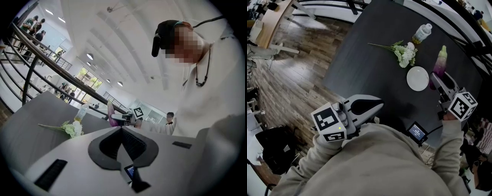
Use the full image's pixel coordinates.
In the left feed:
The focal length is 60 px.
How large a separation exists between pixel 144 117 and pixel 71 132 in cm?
551.0

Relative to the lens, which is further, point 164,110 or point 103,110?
point 164,110

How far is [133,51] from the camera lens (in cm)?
269.3

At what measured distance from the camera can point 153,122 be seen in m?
4.33

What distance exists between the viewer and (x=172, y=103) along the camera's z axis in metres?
2.85

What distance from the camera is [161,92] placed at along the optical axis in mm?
3596

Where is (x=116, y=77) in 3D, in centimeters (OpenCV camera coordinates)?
(-56.1, -230.0, 629.4)

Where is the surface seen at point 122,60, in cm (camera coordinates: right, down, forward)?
(8.1, -264.7, 369.7)

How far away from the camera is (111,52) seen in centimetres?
332.2

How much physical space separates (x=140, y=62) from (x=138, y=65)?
0.21m

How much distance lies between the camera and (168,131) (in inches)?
10.20

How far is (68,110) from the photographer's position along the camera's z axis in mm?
441

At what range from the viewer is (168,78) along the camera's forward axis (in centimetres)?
251.3

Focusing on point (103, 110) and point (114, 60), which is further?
point (114, 60)

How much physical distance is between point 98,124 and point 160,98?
404.5 cm

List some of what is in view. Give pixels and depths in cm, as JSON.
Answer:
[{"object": "eggplant", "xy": [110, 114], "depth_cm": 31.7}]

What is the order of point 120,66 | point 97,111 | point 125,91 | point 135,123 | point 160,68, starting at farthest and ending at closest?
point 125,91 → point 120,66 → point 160,68 → point 97,111 → point 135,123

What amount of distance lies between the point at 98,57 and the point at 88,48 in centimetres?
121.6
